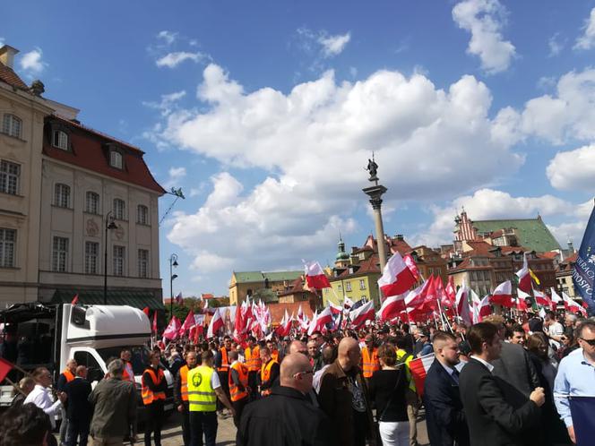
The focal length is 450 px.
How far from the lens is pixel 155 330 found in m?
24.1

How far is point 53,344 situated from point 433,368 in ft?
40.2

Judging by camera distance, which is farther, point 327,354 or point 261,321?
point 261,321

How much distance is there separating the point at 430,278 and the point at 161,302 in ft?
74.2

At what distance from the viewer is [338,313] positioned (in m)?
31.2

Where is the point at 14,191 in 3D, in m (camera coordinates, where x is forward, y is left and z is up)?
(25.38, 15.95, 1.80)

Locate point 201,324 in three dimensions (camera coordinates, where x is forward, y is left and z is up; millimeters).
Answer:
(30438, 6520, -6884)

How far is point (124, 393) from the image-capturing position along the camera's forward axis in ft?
22.2

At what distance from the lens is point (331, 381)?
173 inches

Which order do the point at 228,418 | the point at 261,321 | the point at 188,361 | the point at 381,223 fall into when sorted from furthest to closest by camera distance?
the point at 381,223, the point at 261,321, the point at 228,418, the point at 188,361

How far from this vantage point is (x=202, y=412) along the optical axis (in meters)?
7.51

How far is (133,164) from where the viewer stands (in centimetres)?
3428

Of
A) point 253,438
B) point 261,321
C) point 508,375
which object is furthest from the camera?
point 261,321

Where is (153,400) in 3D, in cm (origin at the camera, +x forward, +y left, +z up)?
(875, 280, -346)

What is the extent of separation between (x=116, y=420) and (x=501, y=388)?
17.8 feet

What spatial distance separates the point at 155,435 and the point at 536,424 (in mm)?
7286

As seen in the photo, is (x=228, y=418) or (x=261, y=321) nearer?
(x=228, y=418)

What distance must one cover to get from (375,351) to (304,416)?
694cm

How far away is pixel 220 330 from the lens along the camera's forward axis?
36750 millimetres

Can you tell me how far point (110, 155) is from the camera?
3212 cm

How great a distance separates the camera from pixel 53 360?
40.9 feet

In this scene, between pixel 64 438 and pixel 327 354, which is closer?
pixel 327 354

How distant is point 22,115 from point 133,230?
1017 cm
